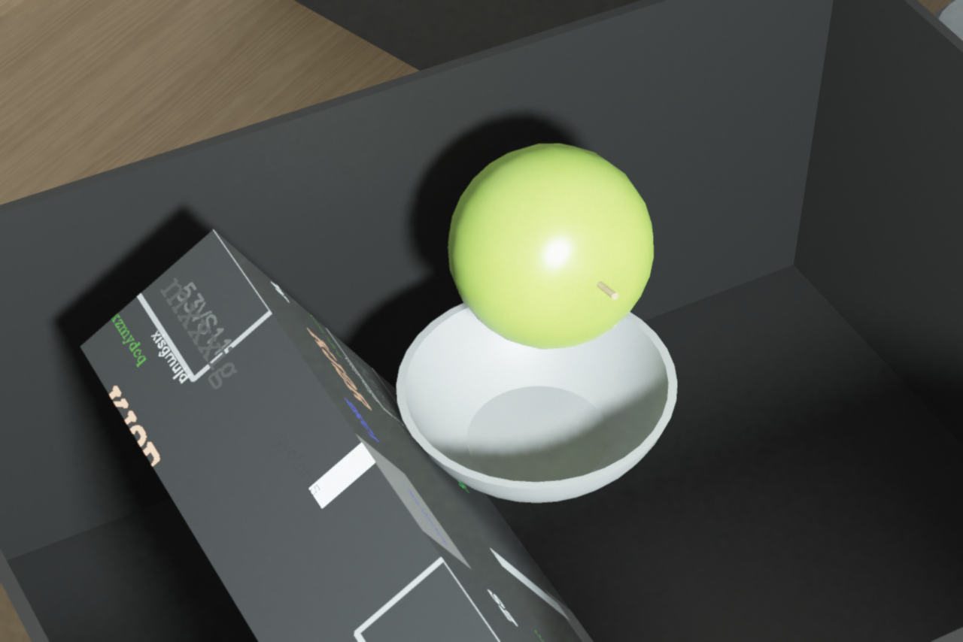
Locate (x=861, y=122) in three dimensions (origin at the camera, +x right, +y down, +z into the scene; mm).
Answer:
(150, -79, 943)

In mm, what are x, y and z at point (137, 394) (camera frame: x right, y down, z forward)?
(-112, 24, 775)

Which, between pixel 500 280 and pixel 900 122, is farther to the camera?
pixel 900 122

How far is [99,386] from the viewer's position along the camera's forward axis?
0.87 metres

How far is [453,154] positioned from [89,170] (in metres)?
0.25

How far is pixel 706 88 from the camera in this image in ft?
3.04

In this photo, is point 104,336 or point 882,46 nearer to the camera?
point 104,336

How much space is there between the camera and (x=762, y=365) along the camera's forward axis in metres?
0.98

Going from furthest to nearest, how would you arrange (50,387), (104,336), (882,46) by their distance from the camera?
1. (882,46)
2. (50,387)
3. (104,336)

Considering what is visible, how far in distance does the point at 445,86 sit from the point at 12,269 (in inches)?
6.60

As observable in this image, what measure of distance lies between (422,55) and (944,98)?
310 mm

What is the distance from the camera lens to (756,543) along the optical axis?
36.01 inches

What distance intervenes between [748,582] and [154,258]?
0.26m

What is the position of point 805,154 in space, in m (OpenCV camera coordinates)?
(0.134, -0.069, 0.985)

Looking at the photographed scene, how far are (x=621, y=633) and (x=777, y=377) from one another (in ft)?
0.50

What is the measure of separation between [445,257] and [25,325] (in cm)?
17.0

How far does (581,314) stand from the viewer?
818 mm

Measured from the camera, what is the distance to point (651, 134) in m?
0.93

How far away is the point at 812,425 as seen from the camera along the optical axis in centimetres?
96.0

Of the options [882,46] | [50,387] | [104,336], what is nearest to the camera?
[104,336]

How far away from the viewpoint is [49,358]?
0.84m

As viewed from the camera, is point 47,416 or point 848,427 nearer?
point 47,416

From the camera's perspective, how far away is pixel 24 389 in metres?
0.85
